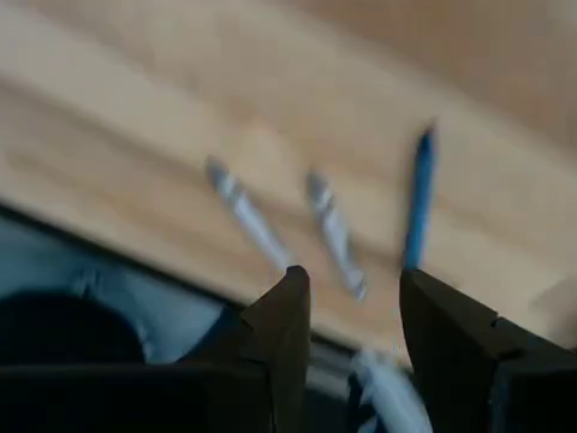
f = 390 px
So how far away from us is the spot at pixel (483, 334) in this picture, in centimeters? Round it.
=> 6
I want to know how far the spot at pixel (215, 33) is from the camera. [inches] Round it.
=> 6
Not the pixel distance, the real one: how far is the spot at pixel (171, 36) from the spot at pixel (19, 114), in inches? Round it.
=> 4
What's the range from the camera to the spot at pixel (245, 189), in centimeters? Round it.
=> 21
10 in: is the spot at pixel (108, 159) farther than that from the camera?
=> nope
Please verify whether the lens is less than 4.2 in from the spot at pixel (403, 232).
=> nope
